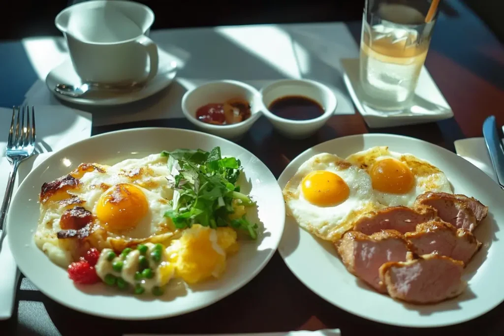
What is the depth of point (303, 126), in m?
0.62
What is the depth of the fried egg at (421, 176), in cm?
54.2
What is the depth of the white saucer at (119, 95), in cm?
65.6
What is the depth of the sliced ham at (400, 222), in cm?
49.2
